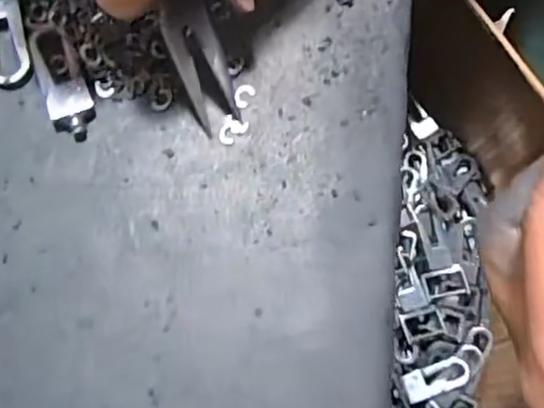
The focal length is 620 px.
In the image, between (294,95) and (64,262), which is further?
(294,95)

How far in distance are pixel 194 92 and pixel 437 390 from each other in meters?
0.254

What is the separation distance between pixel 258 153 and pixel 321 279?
4.5 cm

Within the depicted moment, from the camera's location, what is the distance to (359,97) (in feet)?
0.694

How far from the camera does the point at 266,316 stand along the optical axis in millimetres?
190

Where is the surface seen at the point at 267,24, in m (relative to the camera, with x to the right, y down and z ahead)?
(-0.002, -0.065, 0.218)

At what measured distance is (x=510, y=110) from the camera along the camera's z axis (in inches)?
13.79

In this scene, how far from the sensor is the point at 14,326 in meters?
0.183

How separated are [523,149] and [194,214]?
23.0 cm

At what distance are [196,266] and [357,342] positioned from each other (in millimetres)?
52

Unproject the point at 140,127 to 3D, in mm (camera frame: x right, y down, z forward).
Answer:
(-44, -26, 203)

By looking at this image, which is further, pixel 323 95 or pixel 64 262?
pixel 323 95

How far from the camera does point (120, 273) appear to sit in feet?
0.621

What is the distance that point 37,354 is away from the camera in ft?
0.596

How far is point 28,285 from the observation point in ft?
0.613

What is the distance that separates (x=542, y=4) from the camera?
1.230 ft

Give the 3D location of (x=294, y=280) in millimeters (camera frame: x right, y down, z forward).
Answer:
(6, 22, 193)

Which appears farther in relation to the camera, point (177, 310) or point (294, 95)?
point (294, 95)

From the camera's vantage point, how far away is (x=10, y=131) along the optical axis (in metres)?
0.200

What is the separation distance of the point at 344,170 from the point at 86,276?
87 millimetres

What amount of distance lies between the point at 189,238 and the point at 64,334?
45 mm
